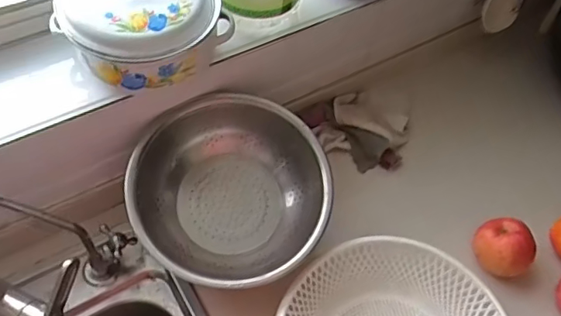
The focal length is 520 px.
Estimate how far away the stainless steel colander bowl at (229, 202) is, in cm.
61.6
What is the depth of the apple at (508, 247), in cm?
64.3
